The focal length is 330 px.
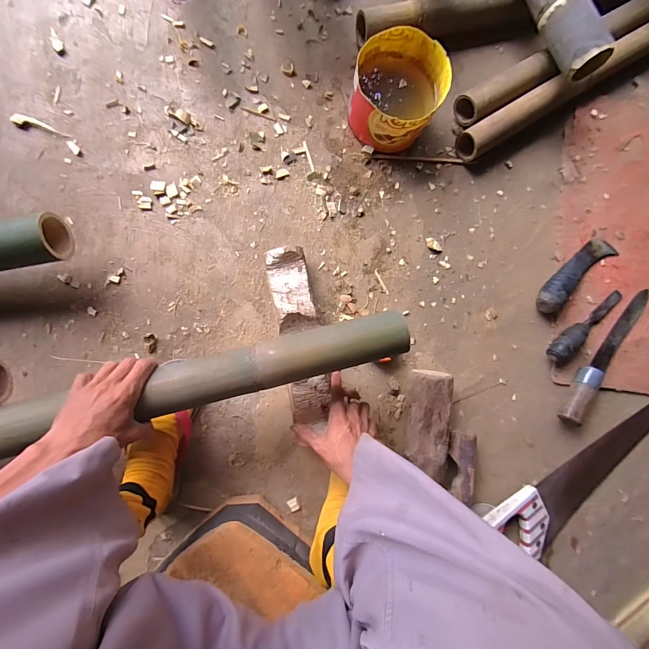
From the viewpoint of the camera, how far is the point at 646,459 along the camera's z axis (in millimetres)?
614

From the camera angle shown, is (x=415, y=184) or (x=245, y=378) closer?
(x=245, y=378)

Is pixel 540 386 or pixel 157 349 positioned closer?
pixel 157 349

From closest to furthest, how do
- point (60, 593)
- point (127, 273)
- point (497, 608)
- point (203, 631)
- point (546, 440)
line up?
point (497, 608), point (60, 593), point (203, 631), point (127, 273), point (546, 440)

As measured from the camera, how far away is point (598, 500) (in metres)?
0.595

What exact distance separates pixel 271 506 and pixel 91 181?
1.950 feet

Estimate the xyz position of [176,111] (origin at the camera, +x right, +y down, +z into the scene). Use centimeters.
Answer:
(-24.4, -35.0, 54.0)

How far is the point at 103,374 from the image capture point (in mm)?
384

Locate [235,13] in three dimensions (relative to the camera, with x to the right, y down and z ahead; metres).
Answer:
(-0.153, -0.538, 0.566)

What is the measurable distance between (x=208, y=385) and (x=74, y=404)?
13.6 centimetres

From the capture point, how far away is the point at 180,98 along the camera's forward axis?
1.798 feet

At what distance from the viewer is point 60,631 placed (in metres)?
0.179

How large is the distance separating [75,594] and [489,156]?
0.767 metres

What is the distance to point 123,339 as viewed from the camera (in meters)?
0.530

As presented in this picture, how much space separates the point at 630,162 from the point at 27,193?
108.0 centimetres

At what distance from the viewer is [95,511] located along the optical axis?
1.020ft

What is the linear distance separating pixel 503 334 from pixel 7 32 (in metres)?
0.945

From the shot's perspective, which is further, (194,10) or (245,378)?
(194,10)

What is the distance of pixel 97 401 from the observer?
0.355 m

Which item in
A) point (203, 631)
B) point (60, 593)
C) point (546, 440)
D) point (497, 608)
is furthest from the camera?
point (546, 440)

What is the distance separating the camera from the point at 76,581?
21.8cm

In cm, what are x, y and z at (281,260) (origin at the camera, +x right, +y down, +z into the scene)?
(-6.8, -10.1, 51.3)

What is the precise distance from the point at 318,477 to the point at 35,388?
46.8 cm
